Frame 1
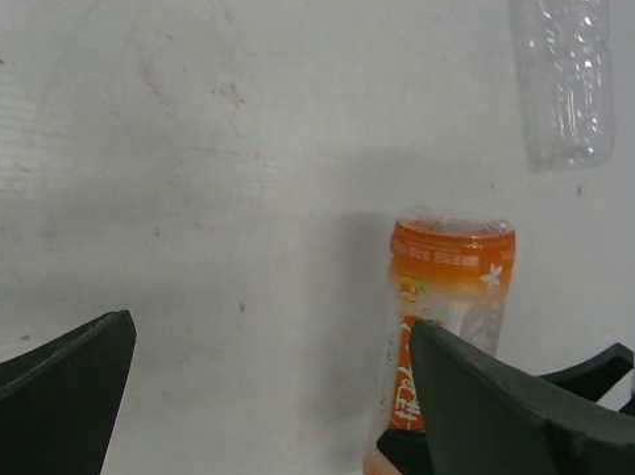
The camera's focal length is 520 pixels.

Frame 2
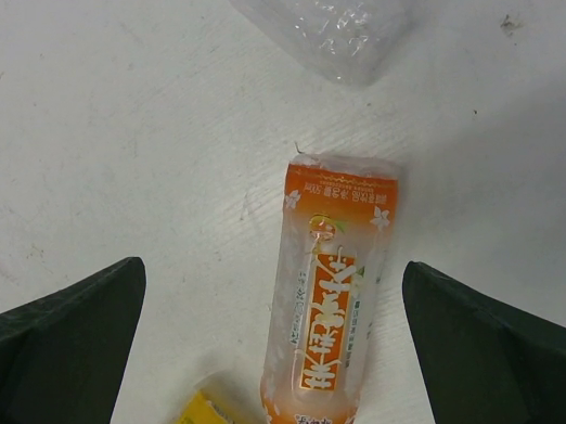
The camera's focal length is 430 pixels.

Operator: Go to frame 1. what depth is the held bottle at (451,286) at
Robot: 26.1 centimeters
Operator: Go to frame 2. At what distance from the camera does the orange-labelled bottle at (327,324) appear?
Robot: 23.8 centimeters
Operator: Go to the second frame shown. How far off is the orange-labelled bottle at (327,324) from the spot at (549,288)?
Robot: 13.8 centimeters
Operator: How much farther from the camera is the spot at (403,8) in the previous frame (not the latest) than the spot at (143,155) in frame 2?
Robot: 5.1 centimeters
